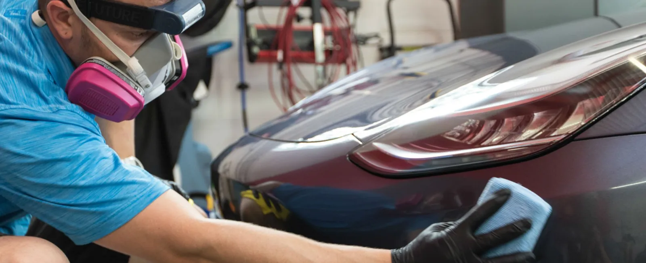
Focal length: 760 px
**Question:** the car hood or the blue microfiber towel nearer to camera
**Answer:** blue microfiber towel

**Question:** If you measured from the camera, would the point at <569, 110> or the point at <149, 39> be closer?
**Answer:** point at <569, 110>

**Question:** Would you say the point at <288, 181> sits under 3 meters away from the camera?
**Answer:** yes

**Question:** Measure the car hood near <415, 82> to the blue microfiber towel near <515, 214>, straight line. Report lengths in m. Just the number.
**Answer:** 0.50

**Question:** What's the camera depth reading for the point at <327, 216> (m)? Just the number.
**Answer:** 1.35

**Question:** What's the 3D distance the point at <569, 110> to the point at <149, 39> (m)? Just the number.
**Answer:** 0.78

